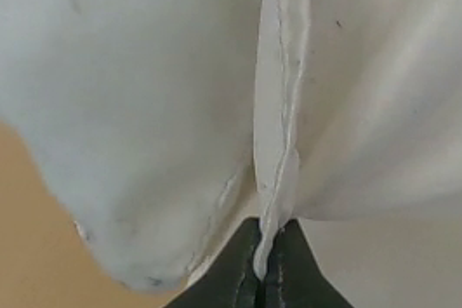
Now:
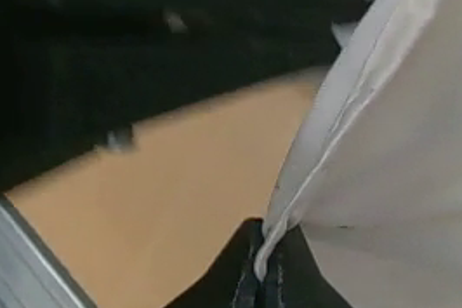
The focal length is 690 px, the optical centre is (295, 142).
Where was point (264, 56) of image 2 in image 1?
moved
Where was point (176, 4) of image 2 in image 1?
moved
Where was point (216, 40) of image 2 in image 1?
moved
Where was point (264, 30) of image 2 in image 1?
moved
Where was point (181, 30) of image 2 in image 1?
moved
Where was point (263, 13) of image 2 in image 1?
moved
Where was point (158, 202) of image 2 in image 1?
out of view
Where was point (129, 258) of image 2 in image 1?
out of view
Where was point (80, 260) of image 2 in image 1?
out of view
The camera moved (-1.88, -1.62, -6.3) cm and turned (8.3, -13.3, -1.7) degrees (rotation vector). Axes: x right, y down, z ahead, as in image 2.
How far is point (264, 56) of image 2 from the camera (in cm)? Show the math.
Same point in image 1: it moved, so can't triangulate
Depth by eye: about 17.4 cm
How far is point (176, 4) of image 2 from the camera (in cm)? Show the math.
Same point in image 1: it moved, so can't triangulate
Depth by eye: about 14.9 cm
